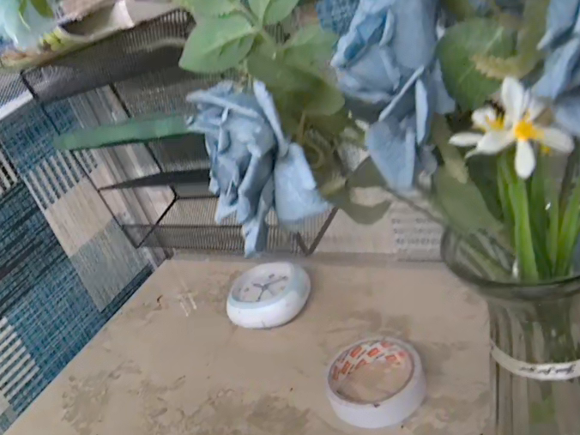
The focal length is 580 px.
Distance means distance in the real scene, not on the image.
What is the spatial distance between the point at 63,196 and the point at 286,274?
398 mm

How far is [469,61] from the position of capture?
0.948 feet

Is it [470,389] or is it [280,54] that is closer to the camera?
[280,54]

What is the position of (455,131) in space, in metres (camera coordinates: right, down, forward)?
(0.078, -0.039, 0.325)

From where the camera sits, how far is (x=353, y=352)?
0.625 meters

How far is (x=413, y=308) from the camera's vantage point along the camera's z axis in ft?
2.246

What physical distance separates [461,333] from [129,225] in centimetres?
57.1

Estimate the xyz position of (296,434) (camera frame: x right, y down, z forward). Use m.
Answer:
(0.003, 0.203, 0.580)

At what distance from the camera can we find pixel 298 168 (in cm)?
29.5

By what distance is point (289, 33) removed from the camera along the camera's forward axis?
0.366m

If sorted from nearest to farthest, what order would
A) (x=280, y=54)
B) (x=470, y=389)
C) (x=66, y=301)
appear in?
(x=280, y=54) < (x=470, y=389) < (x=66, y=301)

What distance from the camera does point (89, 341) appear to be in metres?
0.927

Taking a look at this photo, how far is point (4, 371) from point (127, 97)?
0.429 meters

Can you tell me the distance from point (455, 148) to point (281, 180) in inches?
3.84

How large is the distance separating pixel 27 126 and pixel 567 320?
760 mm

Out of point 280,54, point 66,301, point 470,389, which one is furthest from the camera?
point 66,301

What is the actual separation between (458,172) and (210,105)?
0.451 ft

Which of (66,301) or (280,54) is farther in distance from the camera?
(66,301)

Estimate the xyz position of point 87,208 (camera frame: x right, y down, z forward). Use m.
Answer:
(-0.343, -0.016, 0.930)

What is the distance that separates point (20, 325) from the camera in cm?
82.2

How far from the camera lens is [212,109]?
0.308 metres

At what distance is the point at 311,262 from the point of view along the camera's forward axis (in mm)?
833
